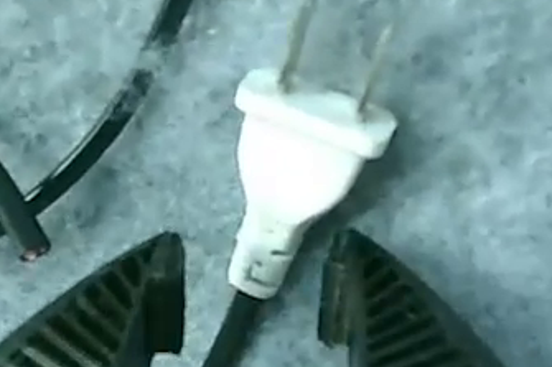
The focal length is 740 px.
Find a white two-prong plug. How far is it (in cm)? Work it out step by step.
Pixel: (310, 135)
Endpoints: (235, 100), (350, 186)
Apparent span = √((350 − 235)² + (186 − 100)²) = 144 px
Actual span ≈ 2.2 cm
Depth = focal length × actual span ÷ apparent span = 740 × 2.2 ÷ 144 = 11.3 cm
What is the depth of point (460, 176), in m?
0.116
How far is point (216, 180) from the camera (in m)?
0.130
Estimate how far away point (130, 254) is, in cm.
11.7
